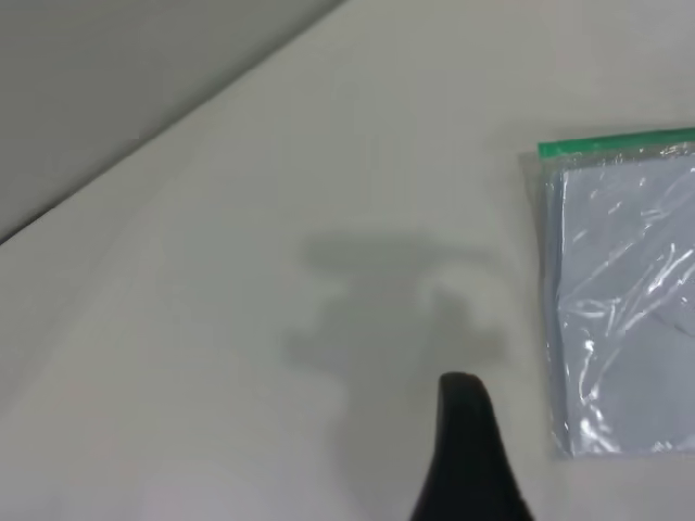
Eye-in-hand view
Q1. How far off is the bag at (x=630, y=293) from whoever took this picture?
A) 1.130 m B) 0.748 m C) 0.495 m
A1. C

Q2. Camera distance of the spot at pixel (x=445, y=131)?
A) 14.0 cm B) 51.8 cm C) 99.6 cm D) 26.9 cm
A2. B

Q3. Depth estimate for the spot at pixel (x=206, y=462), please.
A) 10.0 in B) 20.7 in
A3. B

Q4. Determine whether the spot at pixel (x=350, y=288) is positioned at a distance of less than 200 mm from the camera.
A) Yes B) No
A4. B

